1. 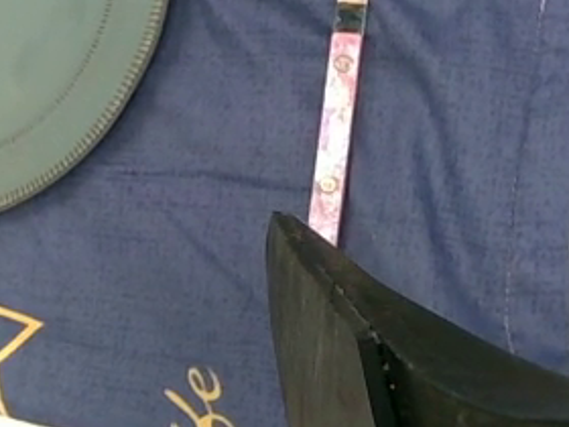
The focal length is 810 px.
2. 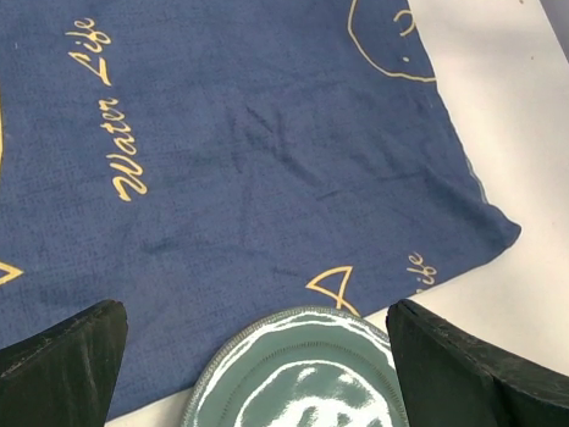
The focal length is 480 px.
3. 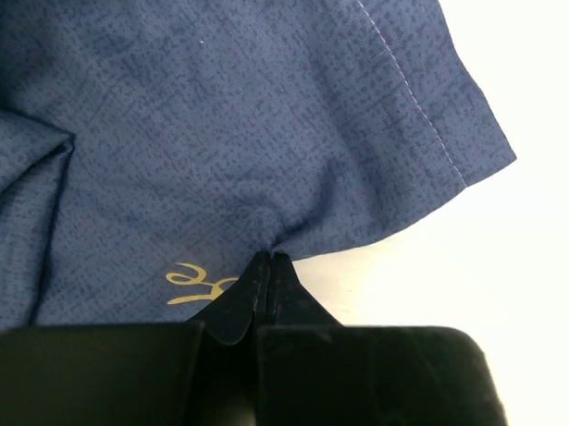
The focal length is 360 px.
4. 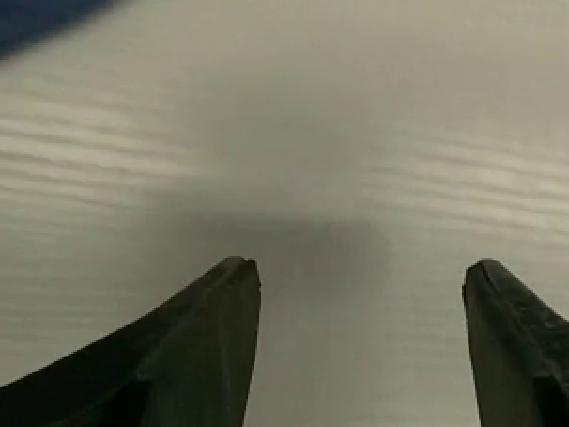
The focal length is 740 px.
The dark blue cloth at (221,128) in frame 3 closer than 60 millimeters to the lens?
no
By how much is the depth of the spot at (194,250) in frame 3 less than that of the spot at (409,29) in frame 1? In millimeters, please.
152
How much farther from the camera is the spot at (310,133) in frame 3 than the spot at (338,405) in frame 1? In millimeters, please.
35
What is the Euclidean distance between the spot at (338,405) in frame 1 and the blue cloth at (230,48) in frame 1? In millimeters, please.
235
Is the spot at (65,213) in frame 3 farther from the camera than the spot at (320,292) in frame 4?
no
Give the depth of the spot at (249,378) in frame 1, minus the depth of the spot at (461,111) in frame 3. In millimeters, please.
194
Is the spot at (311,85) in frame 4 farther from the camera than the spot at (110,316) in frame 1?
no
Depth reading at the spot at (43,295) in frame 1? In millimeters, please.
341
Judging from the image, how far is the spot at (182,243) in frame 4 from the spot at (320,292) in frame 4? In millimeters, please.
33
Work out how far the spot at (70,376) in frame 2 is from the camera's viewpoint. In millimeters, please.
106
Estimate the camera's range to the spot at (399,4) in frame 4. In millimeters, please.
170
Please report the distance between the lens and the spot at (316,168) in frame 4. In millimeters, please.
172
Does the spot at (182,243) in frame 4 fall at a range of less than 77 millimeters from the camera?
no
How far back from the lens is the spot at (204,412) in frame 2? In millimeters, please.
304
